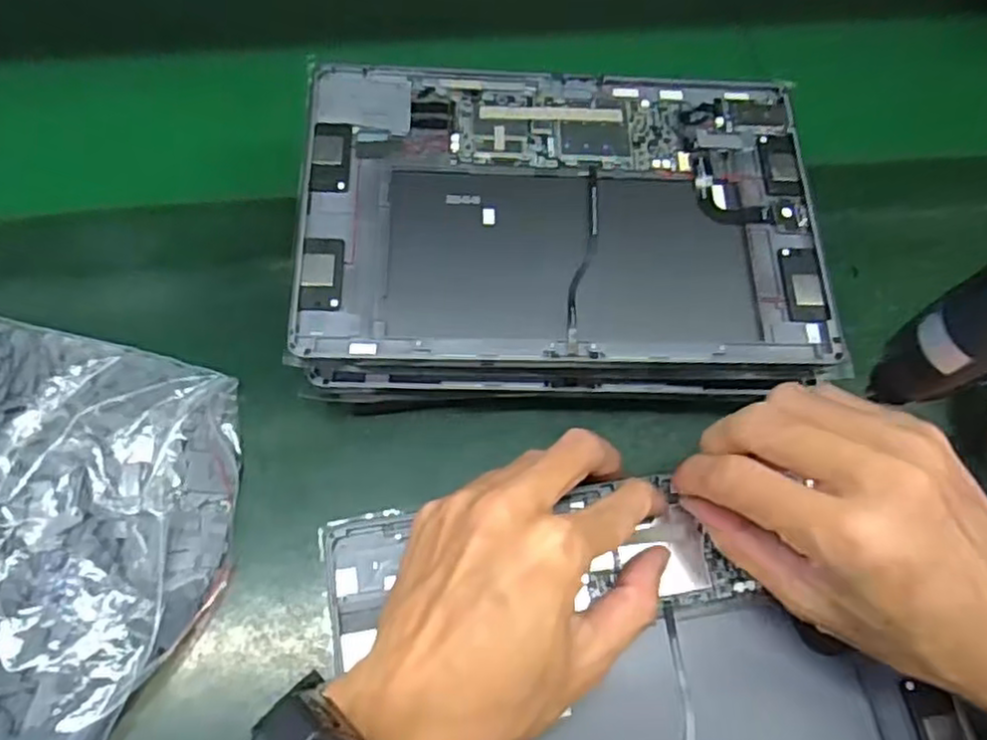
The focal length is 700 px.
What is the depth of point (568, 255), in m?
0.33
